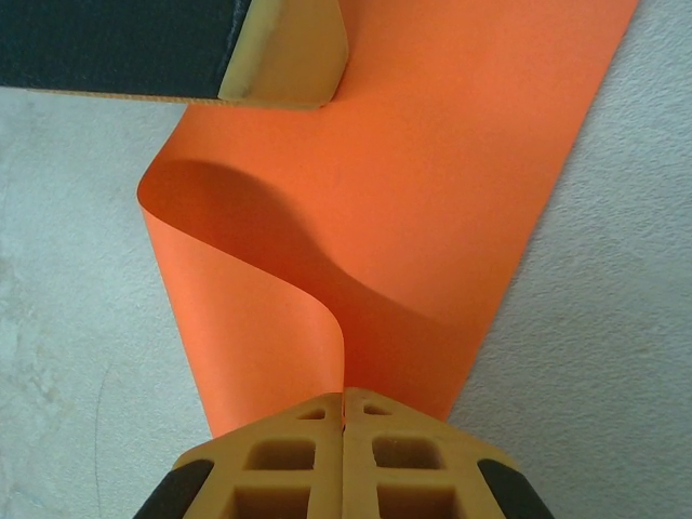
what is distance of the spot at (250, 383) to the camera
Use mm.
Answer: The spot at (250, 383) sits about 106 millimetres away.
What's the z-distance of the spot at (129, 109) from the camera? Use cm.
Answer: The camera is 13.8 centimetres from the spot at (129, 109).
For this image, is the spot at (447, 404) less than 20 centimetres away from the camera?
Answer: Yes
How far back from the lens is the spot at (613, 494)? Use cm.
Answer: The spot at (613, 494) sits about 8.1 centimetres away.
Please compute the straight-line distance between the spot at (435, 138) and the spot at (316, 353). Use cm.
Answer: It comes to 5.6 centimetres.
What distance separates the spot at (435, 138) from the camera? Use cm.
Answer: The spot at (435, 138) sits about 9.2 centimetres away.
